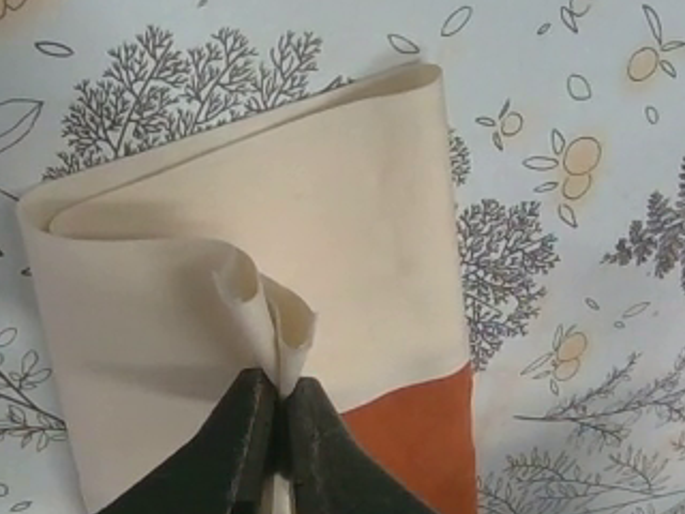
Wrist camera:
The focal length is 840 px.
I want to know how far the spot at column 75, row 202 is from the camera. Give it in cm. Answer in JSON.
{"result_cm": 15.2}
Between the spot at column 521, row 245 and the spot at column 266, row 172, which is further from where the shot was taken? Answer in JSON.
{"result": "spot at column 521, row 245"}
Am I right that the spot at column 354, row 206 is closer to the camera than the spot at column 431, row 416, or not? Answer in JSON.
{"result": true}
